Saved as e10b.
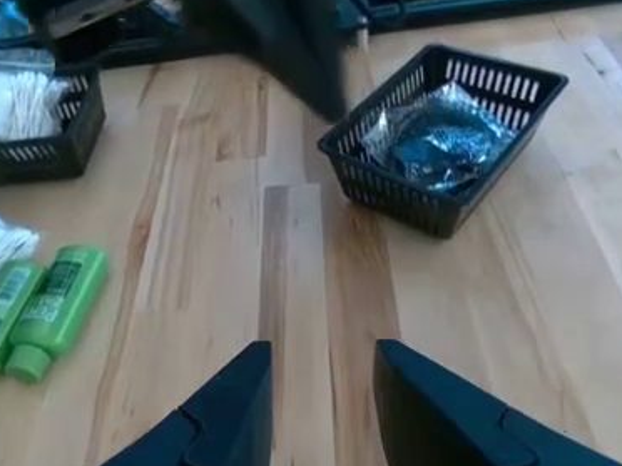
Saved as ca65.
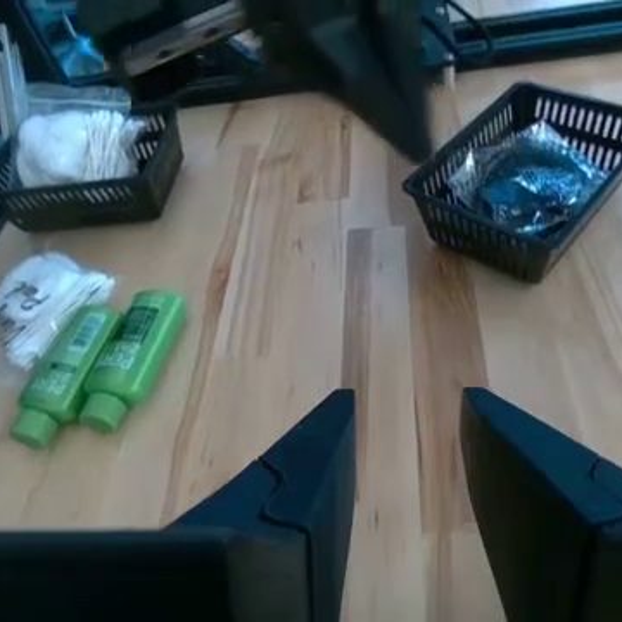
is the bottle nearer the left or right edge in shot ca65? left
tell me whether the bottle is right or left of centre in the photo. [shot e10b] left
